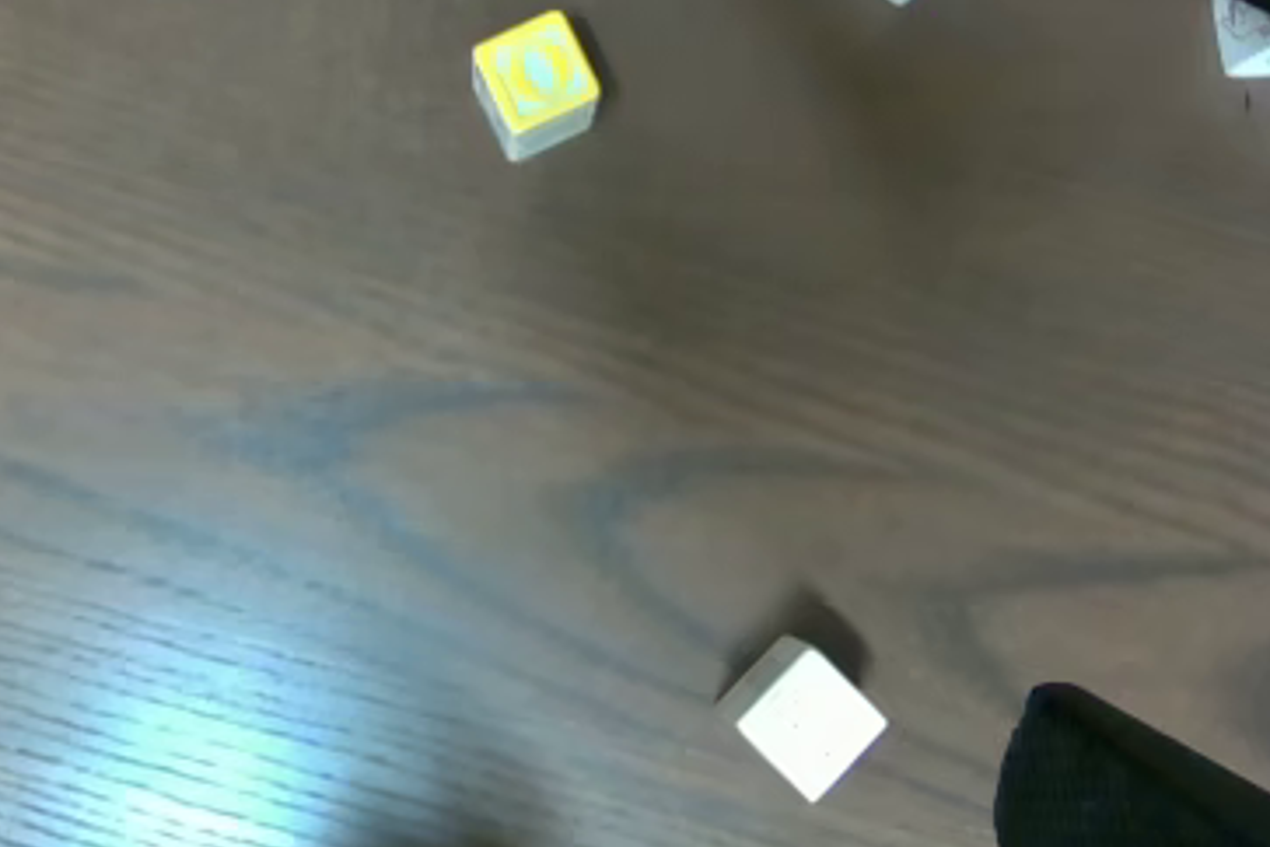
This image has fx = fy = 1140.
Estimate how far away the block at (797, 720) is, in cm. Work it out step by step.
Actual size ≈ 3.1 cm
Opposite edges: (762, 756), (841, 676)
Size in the image = √((841 - 762)² + (756 - 676)²) = 112 px
Depth = focal length · actual size / size in the image = 1140 · 3.1 / 112 = 31.6 cm
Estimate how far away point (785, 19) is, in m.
0.371
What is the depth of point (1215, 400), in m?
0.352
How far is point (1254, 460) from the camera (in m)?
0.349
